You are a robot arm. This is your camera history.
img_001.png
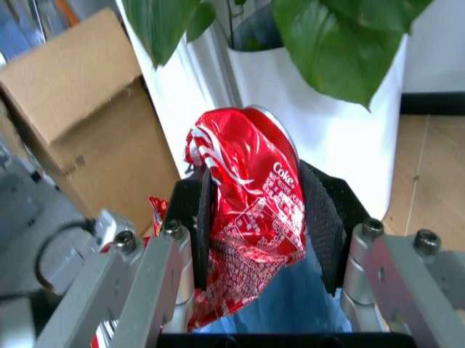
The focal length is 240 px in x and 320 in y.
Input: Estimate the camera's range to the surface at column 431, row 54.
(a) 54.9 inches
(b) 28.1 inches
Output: b
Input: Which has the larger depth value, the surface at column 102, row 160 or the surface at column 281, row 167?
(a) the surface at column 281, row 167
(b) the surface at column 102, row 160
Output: b
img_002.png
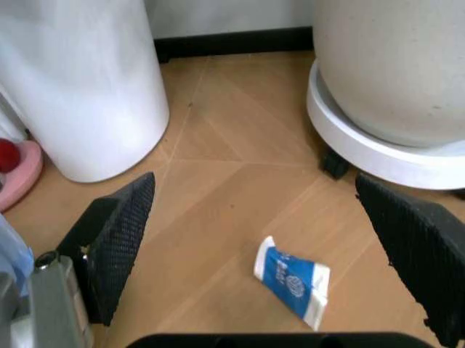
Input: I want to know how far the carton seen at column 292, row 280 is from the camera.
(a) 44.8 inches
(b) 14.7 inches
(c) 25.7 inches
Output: b
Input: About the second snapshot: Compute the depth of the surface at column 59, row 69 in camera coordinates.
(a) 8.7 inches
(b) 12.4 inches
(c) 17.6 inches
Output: c
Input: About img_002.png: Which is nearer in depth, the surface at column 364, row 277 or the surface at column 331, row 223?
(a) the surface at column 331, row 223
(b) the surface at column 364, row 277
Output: b
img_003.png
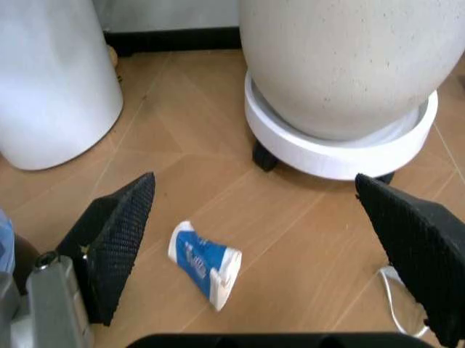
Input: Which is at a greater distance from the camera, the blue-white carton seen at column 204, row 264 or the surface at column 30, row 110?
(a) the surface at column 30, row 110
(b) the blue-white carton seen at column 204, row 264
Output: a
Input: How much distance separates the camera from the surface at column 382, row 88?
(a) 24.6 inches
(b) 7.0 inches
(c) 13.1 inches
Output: c
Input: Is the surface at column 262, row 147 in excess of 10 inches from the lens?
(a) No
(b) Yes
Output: b
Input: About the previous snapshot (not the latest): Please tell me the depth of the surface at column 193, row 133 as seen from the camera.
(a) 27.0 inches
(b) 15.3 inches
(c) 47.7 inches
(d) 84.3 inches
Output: a
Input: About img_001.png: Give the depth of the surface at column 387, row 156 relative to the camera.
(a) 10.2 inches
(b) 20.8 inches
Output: b
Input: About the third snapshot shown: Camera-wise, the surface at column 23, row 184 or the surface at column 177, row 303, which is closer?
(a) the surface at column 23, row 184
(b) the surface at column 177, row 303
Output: b
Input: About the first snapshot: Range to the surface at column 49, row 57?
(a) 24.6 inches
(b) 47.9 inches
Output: a
